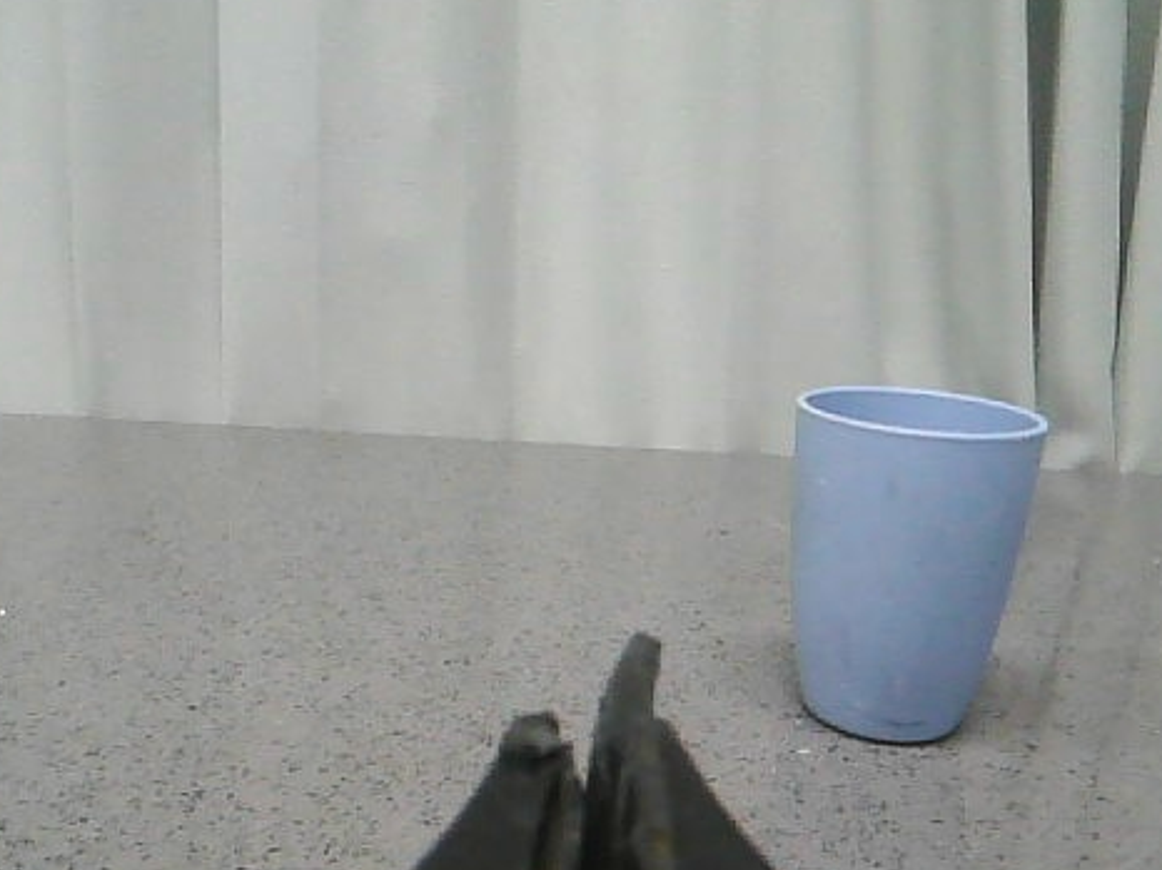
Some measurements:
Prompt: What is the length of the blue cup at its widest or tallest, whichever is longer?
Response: 0.122 m

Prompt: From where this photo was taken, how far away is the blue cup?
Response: 0.363 m

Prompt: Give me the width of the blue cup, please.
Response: 0.067 m

